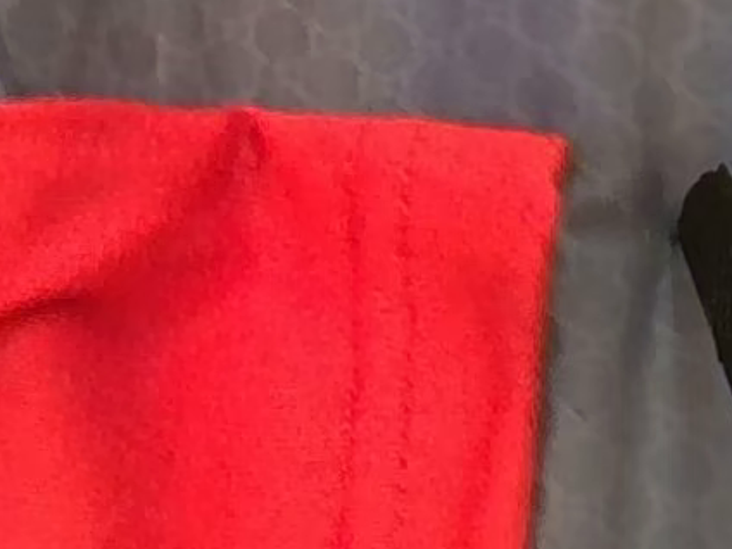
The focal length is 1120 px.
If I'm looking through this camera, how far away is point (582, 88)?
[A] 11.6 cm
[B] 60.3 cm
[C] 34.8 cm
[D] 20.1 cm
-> [A] 11.6 cm
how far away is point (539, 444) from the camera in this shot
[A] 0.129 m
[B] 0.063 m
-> [A] 0.129 m
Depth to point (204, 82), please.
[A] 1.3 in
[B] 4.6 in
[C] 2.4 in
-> [B] 4.6 in
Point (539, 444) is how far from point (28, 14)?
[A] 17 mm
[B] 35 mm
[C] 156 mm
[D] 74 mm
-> [D] 74 mm
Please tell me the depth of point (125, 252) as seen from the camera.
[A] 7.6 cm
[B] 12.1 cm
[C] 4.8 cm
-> [B] 12.1 cm
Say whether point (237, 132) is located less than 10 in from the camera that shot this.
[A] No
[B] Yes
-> [B] Yes
